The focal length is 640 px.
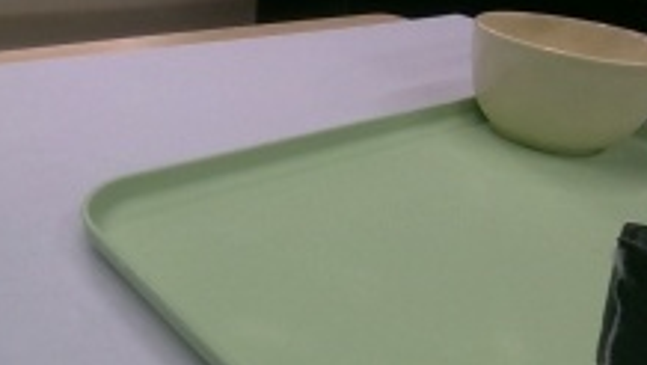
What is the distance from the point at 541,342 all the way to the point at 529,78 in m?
0.184

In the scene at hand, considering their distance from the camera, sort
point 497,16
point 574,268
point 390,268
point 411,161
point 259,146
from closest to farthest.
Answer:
point 390,268, point 574,268, point 259,146, point 411,161, point 497,16

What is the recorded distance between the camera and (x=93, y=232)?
23.8cm

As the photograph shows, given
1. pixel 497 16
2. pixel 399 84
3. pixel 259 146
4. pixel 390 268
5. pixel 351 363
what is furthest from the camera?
pixel 399 84

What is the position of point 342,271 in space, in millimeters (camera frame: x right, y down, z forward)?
(7, 35, 259)

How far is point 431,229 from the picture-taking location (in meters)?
0.303

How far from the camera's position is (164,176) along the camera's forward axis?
29.0cm

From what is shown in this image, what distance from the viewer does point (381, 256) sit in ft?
0.901

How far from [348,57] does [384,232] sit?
0.975 feet

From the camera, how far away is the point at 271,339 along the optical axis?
0.705 ft

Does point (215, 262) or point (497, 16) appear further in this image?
point (497, 16)

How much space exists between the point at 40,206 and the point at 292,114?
0.625 ft

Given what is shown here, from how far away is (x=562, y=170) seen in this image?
1.283 feet

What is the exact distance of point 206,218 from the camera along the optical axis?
0.278 m

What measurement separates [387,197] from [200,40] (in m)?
0.378

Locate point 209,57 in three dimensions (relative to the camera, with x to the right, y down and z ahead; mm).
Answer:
(-91, -99, 506)

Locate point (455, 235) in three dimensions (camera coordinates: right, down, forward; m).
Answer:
(0.058, 0.024, 0.301)

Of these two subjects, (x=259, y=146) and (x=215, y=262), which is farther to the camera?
(x=259, y=146)

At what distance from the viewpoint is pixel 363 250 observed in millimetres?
277

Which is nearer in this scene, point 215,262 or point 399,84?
point 215,262

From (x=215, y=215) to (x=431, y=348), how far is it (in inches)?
4.30

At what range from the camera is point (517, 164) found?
390 mm

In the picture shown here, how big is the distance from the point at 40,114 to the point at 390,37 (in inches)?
15.03
